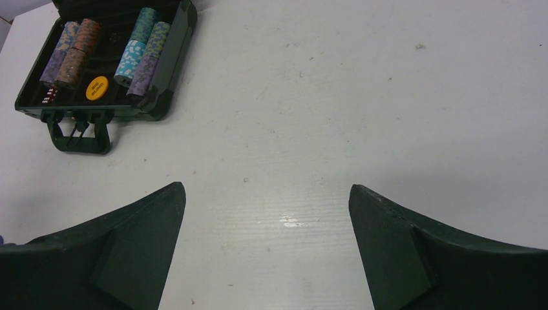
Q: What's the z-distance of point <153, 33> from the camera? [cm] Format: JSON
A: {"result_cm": 44}
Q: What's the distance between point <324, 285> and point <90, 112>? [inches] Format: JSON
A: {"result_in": 16}
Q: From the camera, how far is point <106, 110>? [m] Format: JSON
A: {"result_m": 0.42}
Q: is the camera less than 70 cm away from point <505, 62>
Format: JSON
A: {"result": true}
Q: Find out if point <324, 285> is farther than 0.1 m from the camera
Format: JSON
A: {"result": true}
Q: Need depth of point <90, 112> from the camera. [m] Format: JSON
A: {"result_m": 0.43}
